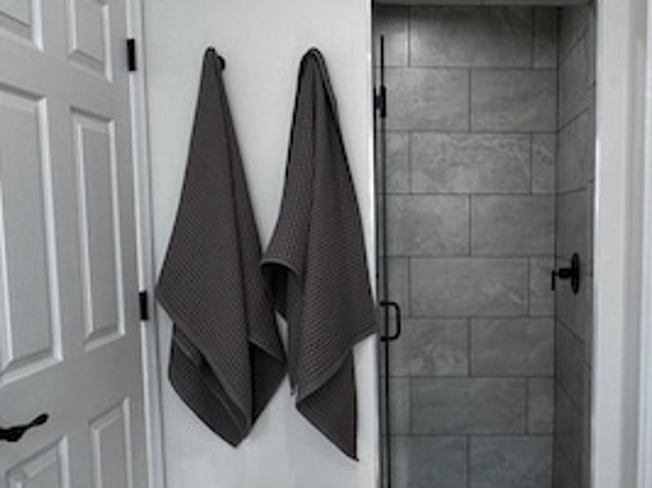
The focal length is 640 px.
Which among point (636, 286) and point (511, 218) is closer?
point (636, 286)

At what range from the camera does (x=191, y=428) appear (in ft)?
7.11

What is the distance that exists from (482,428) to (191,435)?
1458mm

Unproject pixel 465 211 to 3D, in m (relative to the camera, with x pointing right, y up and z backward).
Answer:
(0.67, 0.15, -2.92)

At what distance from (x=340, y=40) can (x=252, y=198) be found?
0.56 meters

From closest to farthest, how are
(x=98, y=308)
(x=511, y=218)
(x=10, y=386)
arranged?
(x=10, y=386) < (x=98, y=308) < (x=511, y=218)

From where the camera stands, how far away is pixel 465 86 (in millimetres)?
2886

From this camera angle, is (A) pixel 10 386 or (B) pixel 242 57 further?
(B) pixel 242 57

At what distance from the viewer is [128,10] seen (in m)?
2.07

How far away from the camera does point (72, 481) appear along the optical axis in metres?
1.71

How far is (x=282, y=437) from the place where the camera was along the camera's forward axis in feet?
6.93

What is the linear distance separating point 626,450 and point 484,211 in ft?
4.44

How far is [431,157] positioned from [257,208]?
1134 mm

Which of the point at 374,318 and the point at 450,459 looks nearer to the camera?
the point at 374,318

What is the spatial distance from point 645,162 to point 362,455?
49.6 inches

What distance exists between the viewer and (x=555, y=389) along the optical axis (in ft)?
9.42

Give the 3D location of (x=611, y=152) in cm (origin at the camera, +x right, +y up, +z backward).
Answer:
(90, 29, -189)

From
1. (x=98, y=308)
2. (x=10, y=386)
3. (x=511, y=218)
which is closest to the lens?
(x=10, y=386)

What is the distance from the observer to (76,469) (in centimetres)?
174

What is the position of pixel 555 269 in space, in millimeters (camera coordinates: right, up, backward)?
(1052, -121, -2746)

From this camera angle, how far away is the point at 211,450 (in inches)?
85.0

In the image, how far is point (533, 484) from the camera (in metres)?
2.92

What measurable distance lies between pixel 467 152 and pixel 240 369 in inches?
60.3
